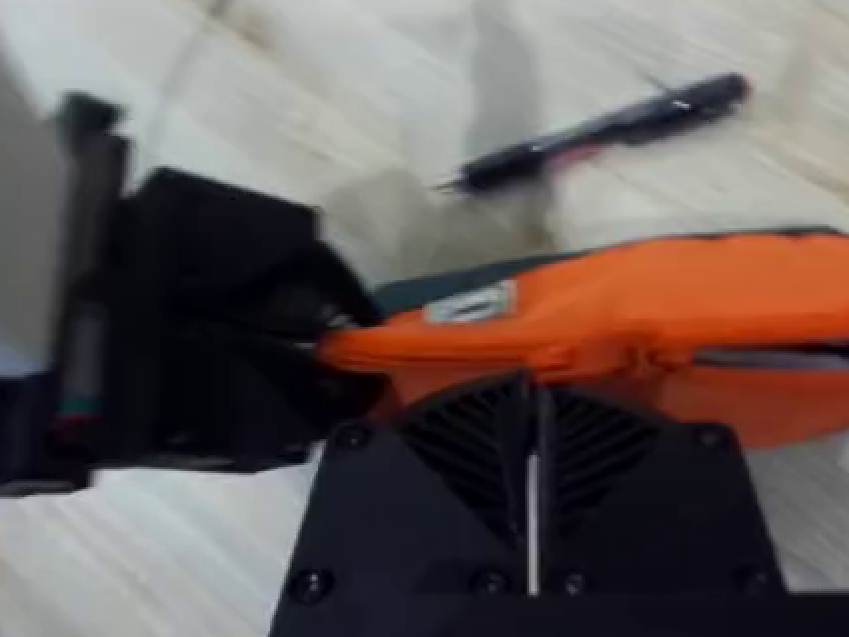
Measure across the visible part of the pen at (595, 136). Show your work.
Physical size ≈ 13.9 cm
Endpoints: (443, 188), (750, 85)
Size in the image = √((750 − 443)² + (188 − 85)²) = 324 px
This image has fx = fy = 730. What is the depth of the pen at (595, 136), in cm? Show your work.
Depth = focal length × physical size ÷ size in the image = 730 × 13.9 ÷ 324 = 31.3 cm
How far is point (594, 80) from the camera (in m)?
0.325
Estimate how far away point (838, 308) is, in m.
0.219
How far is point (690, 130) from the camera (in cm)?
31.6
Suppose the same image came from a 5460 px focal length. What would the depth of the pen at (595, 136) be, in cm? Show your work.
Depth = focal length × physical size ÷ size in the image = 5460 × 13.9 ÷ 324 = 234.2 cm
